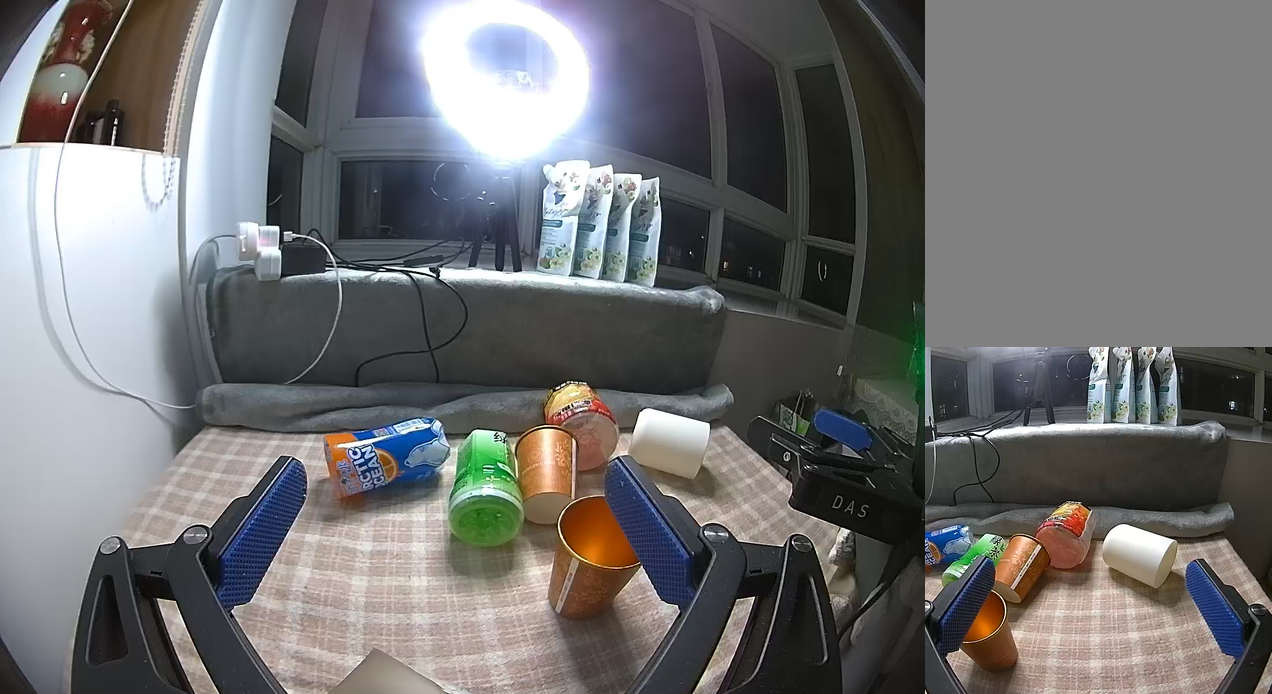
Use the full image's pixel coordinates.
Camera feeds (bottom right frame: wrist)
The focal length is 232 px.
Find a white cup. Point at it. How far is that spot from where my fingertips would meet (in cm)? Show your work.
Where the fingertips would meet: at (1090, 557), depth ~ 12.9 cm
White cup: at (1139, 555), depth ~ 29.5 cm
Forward = object depth - fingertip depth = 29.5 - 12.9 = 16.6 cm
Right of the fingertips ~ 6.6 cm
Down from the fingertips ~ 4.5 cm
Total distance = sqrt(forward**2 + right**2 + down**2) = sqrt(16.6**2 + 6.6**2 + 4.5**2) = 18.4 cm
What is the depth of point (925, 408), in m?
0.644
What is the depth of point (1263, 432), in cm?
105.8
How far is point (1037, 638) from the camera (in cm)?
23.5
